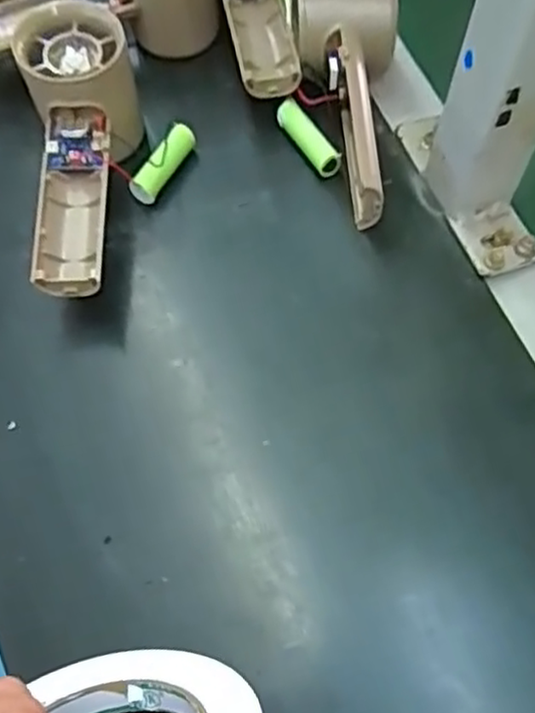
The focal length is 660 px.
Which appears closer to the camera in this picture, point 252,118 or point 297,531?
point 297,531

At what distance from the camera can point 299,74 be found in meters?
0.431

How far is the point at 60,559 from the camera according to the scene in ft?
1.003

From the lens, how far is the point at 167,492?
324 mm

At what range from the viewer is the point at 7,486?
33.0cm

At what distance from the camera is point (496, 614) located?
28.6cm

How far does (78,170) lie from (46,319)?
8.0 cm

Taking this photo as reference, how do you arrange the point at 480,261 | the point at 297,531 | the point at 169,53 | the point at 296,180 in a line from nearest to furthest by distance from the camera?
1. the point at 297,531
2. the point at 480,261
3. the point at 296,180
4. the point at 169,53

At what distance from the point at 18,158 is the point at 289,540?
0.946 feet

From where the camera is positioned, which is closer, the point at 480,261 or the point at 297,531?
the point at 297,531

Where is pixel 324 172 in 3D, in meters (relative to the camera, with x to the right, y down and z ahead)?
(0.035, -0.097, 0.425)

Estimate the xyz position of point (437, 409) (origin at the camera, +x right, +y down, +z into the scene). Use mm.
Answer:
(89, 30, 342)

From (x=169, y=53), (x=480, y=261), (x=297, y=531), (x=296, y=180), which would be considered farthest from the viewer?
(x=169, y=53)

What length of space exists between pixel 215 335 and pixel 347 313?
0.236 feet

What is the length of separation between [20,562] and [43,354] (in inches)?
4.71

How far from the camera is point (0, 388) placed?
0.365 metres

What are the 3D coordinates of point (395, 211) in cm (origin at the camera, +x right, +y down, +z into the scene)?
(7.6, -7.6, 41.6)

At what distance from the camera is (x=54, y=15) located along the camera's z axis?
42.3 centimetres

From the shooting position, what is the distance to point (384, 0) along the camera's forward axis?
1.411 ft

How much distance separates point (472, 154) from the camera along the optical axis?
372mm

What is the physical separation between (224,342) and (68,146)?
5.15 inches

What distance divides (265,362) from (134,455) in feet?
0.278
